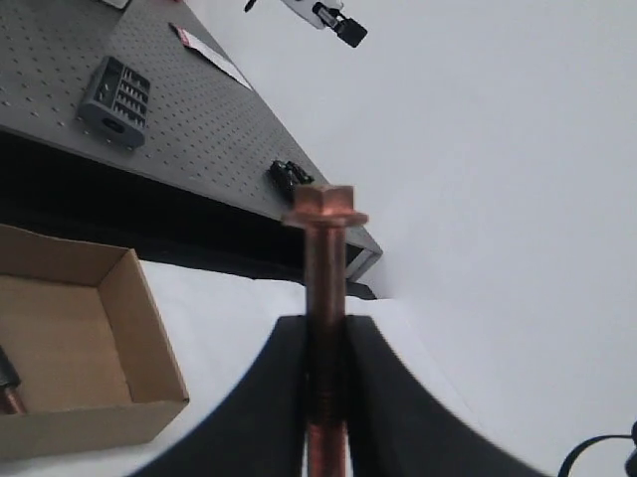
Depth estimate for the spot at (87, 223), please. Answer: 518 mm
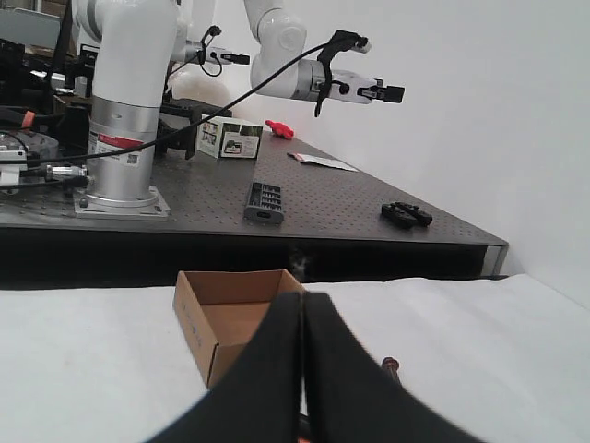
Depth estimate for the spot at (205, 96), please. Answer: 2019 mm
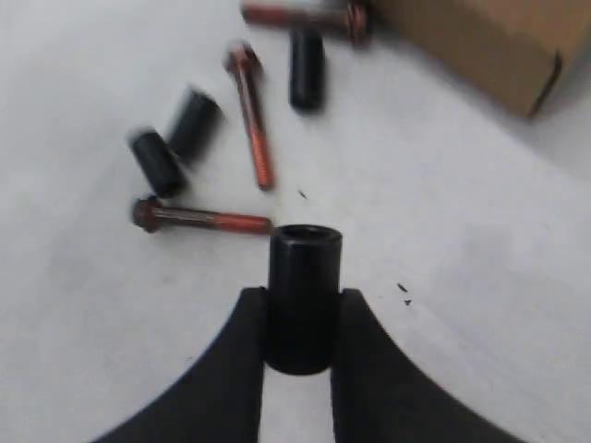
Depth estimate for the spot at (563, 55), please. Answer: 183 mm
